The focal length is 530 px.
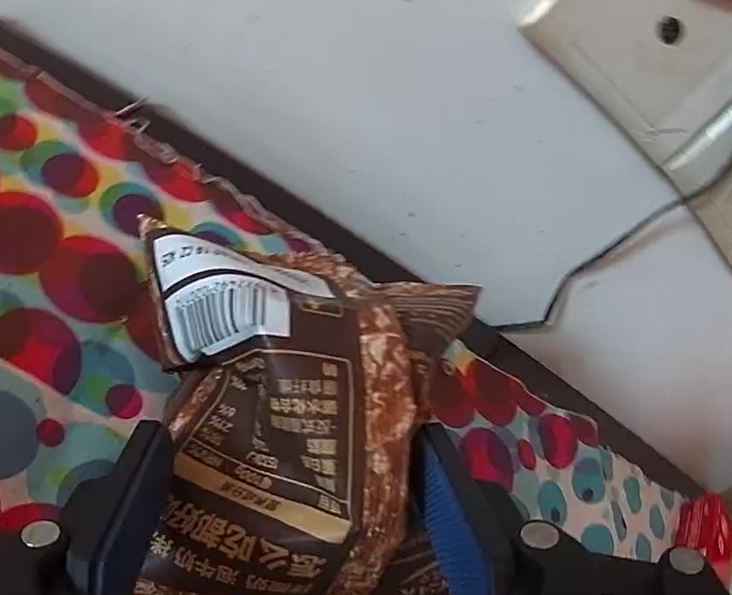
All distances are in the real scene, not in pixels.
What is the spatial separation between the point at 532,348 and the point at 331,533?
21.2 centimetres

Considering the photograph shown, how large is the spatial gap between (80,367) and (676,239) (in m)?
0.25

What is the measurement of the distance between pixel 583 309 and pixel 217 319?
0.690ft

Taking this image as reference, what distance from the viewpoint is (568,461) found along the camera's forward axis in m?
0.25

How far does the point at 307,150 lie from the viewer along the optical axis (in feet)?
0.73

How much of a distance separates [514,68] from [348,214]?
0.334 ft

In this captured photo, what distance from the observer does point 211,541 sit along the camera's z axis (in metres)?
0.09

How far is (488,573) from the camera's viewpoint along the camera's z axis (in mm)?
71

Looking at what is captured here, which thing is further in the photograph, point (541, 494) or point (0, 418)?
point (541, 494)

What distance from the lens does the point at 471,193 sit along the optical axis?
22.6cm

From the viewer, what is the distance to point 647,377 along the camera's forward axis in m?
0.29

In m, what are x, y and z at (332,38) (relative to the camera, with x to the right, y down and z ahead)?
(-0.010, -0.099, 0.185)

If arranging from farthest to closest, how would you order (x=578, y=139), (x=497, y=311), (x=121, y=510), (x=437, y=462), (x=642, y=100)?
(x=497, y=311), (x=578, y=139), (x=642, y=100), (x=437, y=462), (x=121, y=510)

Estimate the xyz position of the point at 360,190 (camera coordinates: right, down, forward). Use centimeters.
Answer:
(-0.2, -4.8, 23.3)

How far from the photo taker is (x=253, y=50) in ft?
0.63

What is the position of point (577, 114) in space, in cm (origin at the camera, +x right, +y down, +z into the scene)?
(8.7, -7.2, 19.0)

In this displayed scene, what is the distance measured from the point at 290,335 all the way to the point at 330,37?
13.1 cm

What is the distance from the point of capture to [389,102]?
20.1 cm

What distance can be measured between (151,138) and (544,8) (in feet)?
0.54

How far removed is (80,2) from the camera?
17.8 cm

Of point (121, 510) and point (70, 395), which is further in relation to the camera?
point (70, 395)

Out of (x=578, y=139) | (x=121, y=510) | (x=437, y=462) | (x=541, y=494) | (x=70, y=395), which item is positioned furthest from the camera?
(x=541, y=494)

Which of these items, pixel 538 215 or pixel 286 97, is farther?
pixel 538 215
